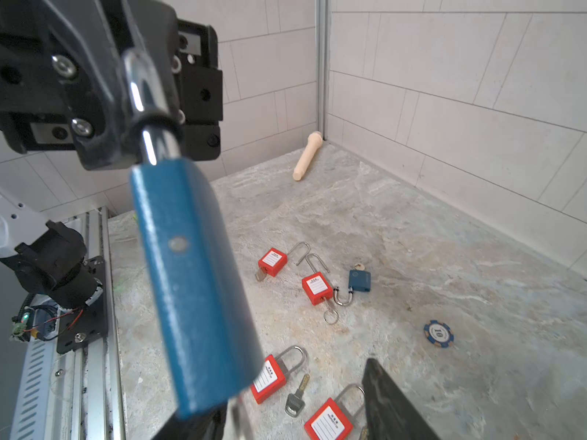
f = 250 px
| measured depth of the spot at pixel (420, 69) (cm) | 58.1 |
| less depth (the spot at pixel (273, 301) vs the spot at pixel (385, 127)) | spot at pixel (273, 301) |
| the spot at pixel (415, 91) z distance from camera (cm) | 60.6 |
| depth at the spot at pixel (448, 351) (cm) | 35.2 |
| lens-to-spot at pixel (495, 356) distance (cm) | 34.4 |
| Distance (the spot at pixel (495, 356), the spot at pixel (571, 194)) (cm) | 30.4 |
| measured depth of the spot at pixel (571, 194) (cm) | 43.4 |
